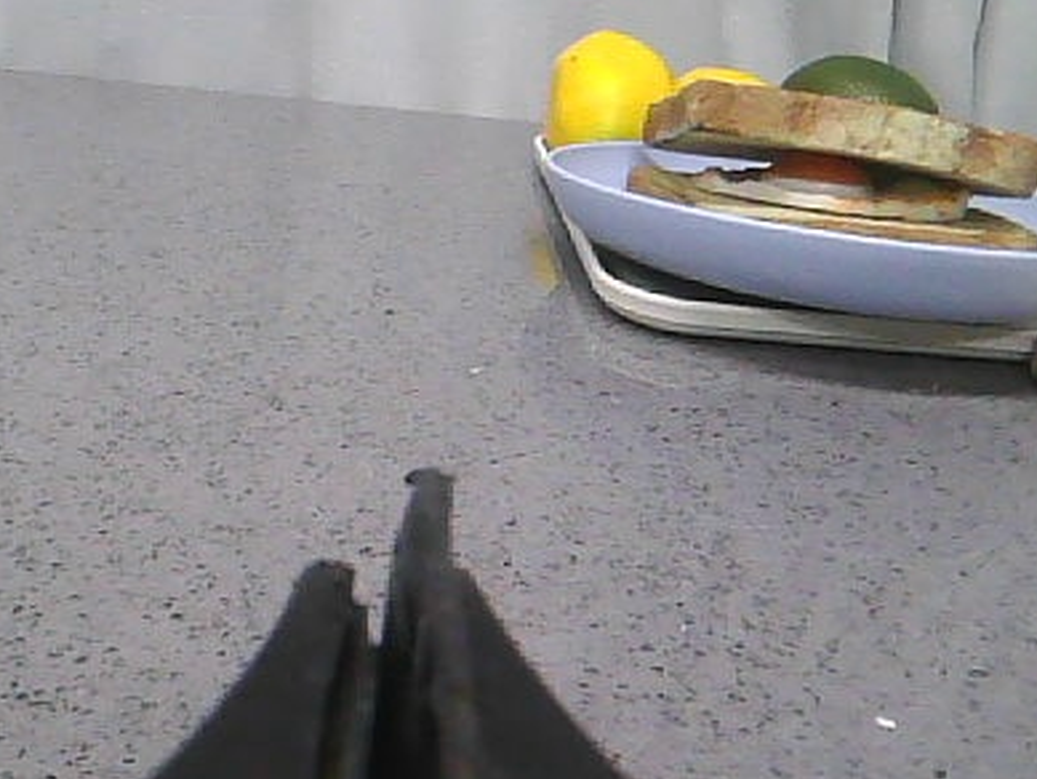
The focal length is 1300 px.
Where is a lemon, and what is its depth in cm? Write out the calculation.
Pixel: (611, 86)
Edges: (551, 91), (679, 77)
Apparent span = sqrt((679 - 551)^2 + (91 - 77)^2) = 129 px
True span: about 6.2 cm
Distance = focal length * true span / apparent span = 1300 * 6.2 / 129 = 62.5 cm
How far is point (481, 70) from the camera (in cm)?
77.8
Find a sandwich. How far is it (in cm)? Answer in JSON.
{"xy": [843, 156], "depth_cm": 48.3}
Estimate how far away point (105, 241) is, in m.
0.50
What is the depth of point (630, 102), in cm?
62.4
